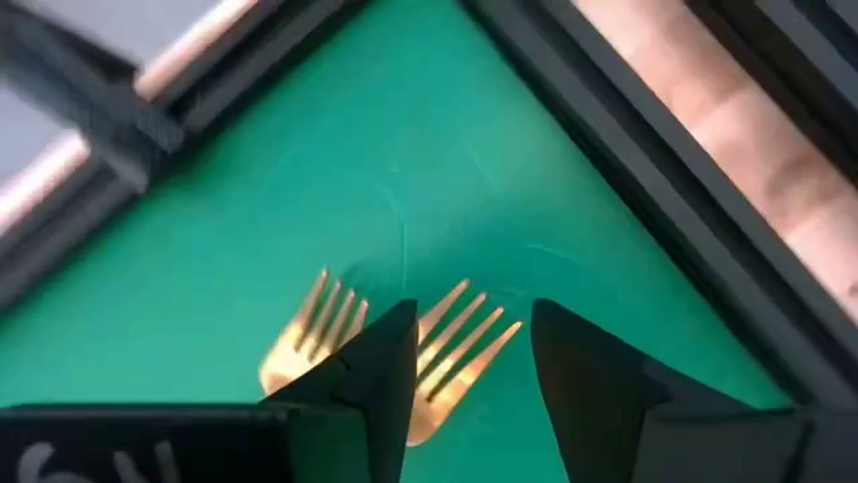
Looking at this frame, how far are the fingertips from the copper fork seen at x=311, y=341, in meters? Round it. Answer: 0.06
